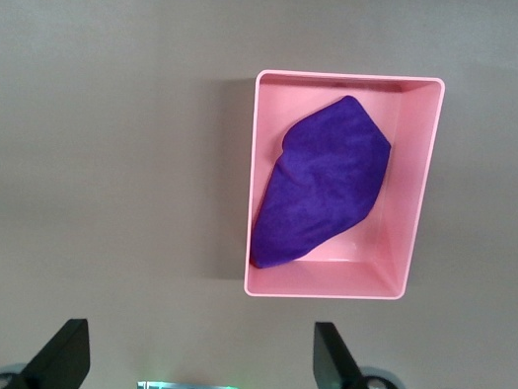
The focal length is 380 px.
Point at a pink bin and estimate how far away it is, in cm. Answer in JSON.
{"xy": [362, 263], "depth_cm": 66.1}
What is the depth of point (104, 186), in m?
0.616
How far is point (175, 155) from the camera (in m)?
0.603
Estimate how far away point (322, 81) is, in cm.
57.3
